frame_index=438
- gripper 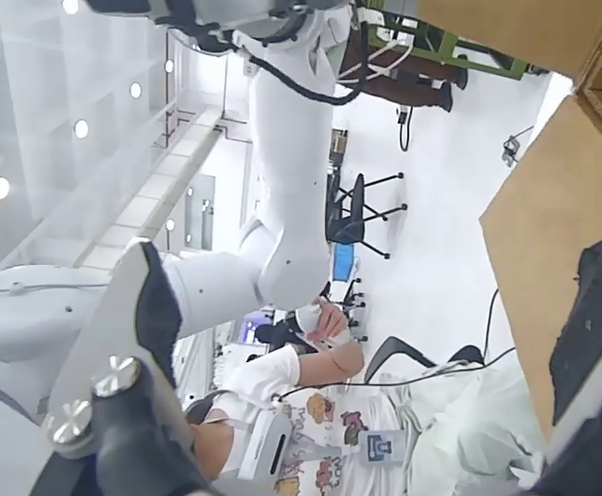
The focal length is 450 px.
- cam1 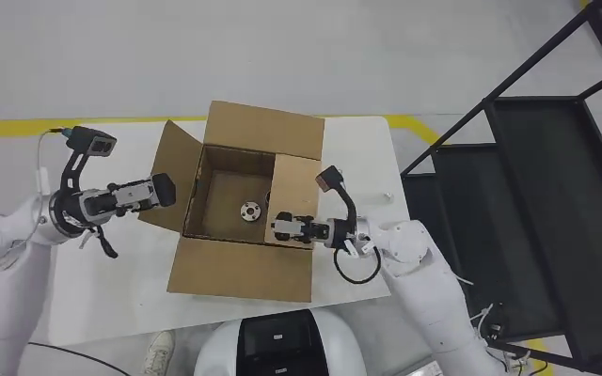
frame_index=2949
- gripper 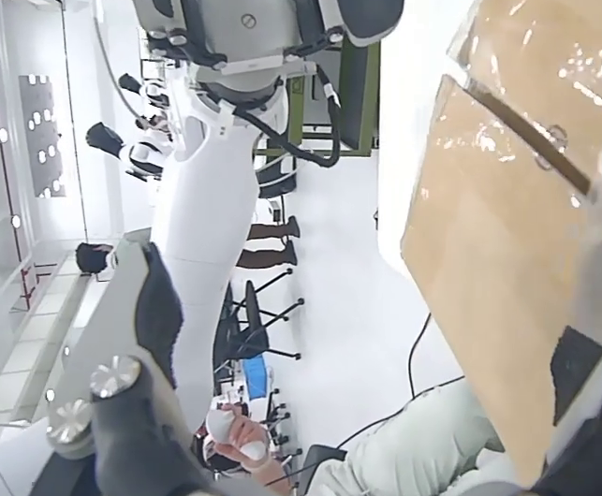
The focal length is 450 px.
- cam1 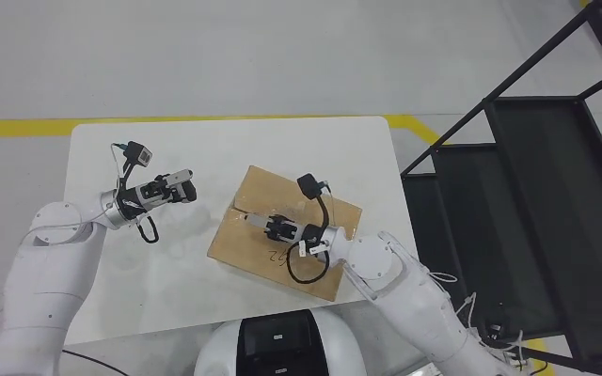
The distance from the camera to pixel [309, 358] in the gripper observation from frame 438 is 103.6 centimetres.
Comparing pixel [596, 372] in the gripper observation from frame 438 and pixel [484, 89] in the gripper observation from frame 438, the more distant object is pixel [484, 89] in the gripper observation from frame 438.
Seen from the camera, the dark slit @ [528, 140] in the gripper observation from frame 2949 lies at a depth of 14.0 centimetres.
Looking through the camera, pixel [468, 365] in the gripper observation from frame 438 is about 92.2 centimetres away.
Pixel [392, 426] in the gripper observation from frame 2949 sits 90.8 centimetres from the camera.
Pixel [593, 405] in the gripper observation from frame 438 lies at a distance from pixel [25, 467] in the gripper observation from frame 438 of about 35.7 centimetres.
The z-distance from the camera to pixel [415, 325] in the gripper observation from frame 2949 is 189.5 centimetres.
